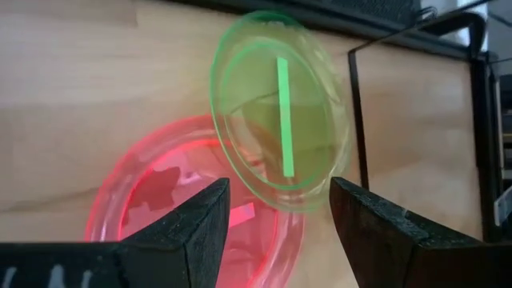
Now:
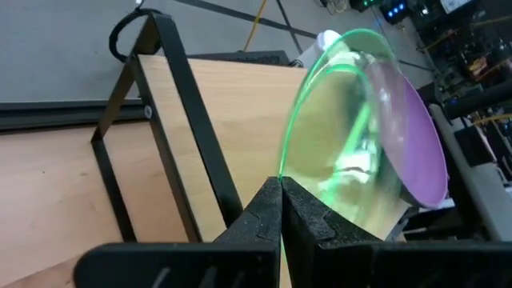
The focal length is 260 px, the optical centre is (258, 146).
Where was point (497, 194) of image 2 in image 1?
out of view
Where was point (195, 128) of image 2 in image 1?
out of view
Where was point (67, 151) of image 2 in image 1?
[336, 54]
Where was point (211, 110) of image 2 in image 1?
out of view
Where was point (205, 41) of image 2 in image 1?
out of view
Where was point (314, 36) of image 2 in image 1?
out of view
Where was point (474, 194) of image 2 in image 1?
out of view
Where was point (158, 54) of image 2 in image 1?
out of view
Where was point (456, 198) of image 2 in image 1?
out of view
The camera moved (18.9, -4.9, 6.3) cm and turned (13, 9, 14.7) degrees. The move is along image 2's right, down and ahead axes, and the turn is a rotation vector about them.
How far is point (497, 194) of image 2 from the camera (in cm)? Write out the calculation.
In image 1: out of view, so can't triangulate
Depth ≈ 78.4 cm
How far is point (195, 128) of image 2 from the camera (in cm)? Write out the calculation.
In image 1: out of view, so can't triangulate
Depth ≈ 11.3 cm
